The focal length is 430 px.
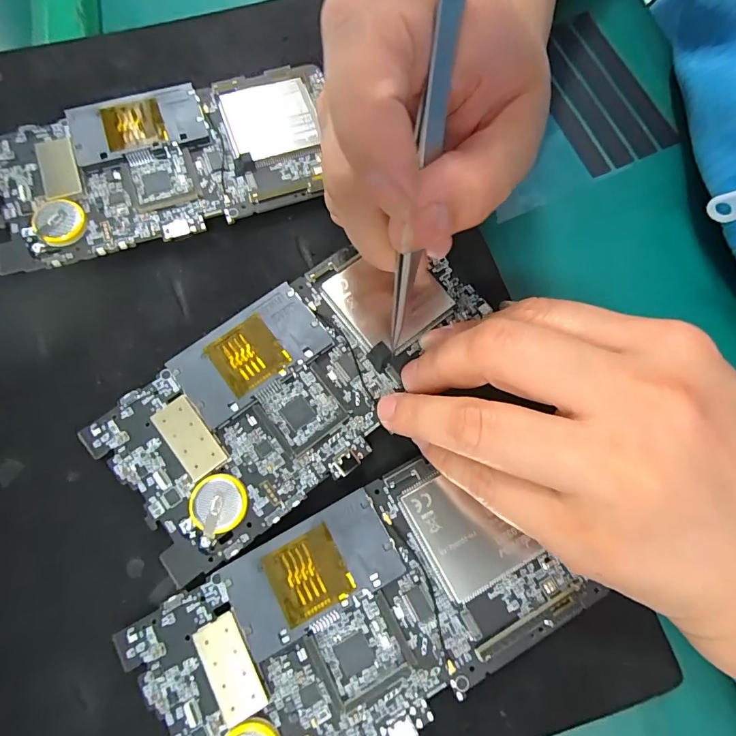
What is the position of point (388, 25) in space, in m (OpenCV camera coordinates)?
(0.004, -0.070, 0.088)

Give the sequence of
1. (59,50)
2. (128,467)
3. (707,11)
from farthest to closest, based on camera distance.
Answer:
1. (59,50)
2. (707,11)
3. (128,467)

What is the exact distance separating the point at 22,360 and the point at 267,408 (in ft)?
0.328

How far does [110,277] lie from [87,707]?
155 mm

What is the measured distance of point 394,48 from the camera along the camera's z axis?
8.9 centimetres

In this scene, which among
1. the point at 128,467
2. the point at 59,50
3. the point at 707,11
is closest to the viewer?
the point at 128,467

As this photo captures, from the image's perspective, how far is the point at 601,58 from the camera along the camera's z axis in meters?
0.222

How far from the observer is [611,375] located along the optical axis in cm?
11.0

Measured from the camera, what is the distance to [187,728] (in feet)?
0.445

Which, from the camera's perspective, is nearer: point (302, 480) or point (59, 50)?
point (302, 480)

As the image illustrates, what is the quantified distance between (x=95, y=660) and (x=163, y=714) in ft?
0.096

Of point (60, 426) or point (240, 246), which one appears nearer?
point (60, 426)

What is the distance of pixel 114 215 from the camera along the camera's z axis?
0.598ft

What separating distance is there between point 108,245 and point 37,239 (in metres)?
0.028

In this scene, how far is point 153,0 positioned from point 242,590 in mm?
474

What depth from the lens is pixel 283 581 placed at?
146 mm

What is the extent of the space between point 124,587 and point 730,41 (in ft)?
1.036

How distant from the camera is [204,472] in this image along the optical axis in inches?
6.09

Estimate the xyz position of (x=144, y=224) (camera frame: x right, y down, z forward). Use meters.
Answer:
(-0.095, -0.061, 0.183)

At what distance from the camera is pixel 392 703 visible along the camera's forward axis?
0.457 feet

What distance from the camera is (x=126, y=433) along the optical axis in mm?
160

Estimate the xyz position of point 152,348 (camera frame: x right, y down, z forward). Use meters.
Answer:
(-0.090, -0.008, 0.178)

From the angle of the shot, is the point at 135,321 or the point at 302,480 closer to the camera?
the point at 302,480
